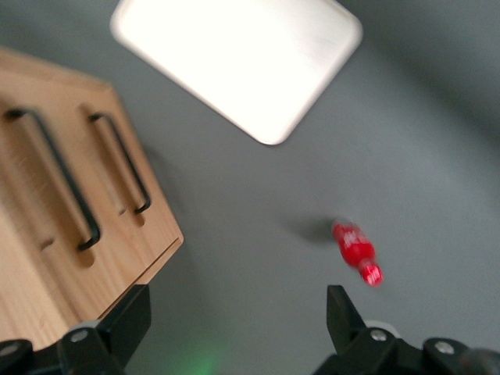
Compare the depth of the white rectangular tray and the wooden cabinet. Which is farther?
white rectangular tray

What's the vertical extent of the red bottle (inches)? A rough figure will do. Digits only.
8

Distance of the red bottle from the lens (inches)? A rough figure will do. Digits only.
18

